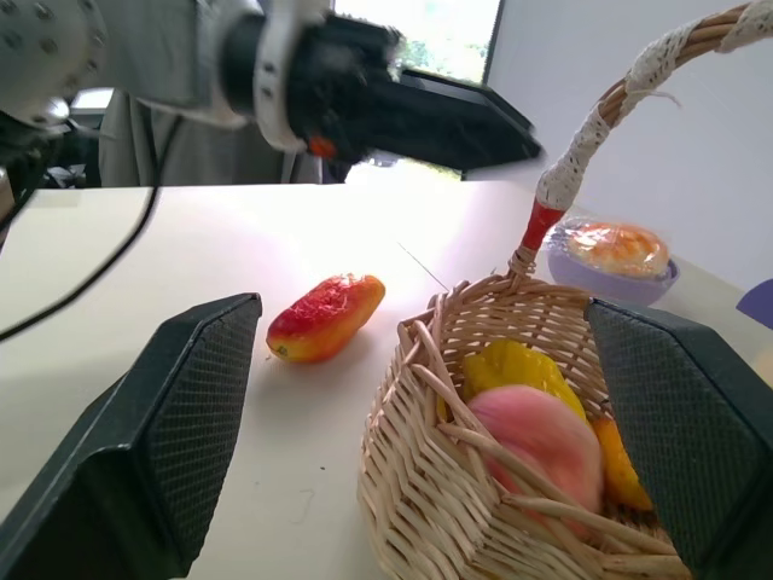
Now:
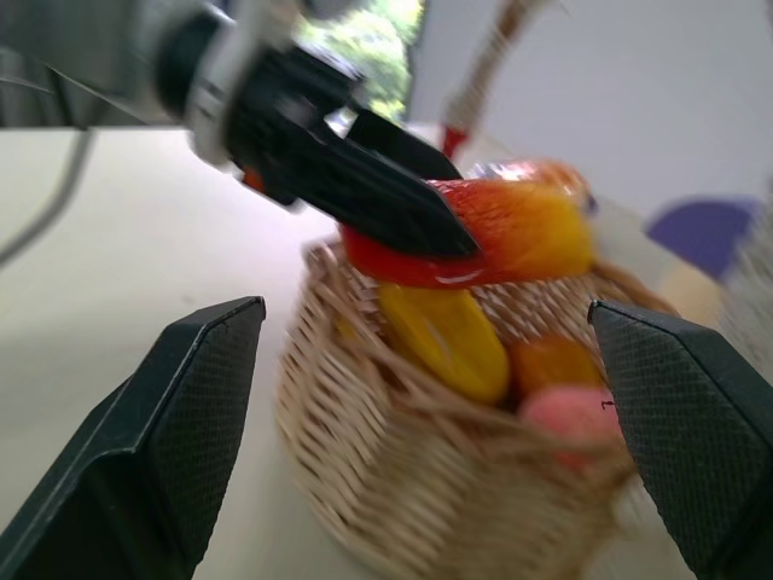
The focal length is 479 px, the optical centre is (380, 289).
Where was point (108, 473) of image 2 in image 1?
on the gripper
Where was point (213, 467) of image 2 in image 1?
on the gripper
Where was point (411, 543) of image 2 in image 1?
out of view
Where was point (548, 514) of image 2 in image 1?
out of view
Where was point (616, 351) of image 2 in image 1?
on the gripper
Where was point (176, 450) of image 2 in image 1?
on the gripper
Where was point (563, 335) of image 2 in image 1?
hidden
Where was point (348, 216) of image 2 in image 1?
moved
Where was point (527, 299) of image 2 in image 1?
hidden
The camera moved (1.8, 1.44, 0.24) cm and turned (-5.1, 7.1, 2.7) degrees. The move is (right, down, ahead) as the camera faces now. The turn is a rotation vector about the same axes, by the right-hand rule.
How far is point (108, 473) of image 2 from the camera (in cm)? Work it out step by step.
Same point in image 1: it moves with the camera, so can't triangulate
Depth by eye ≈ 5.5 cm
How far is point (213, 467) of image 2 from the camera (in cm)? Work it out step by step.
Same point in image 1: it moves with the camera, so can't triangulate
Depth by eye ≈ 7.3 cm
